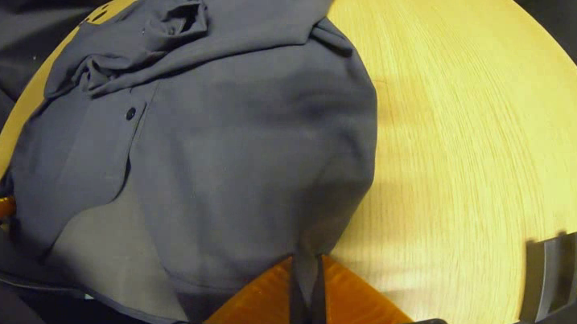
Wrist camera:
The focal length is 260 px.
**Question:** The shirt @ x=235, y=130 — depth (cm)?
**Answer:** It's 18.8 cm away.

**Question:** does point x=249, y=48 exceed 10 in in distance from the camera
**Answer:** No.

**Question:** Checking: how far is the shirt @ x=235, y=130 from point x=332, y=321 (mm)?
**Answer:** Best guess: 154 mm.

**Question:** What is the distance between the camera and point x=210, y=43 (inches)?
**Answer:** About 8.8 in.

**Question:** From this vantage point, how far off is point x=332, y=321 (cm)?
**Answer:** I'd estimate 7.9 cm.

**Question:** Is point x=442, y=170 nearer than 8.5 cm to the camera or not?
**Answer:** No.

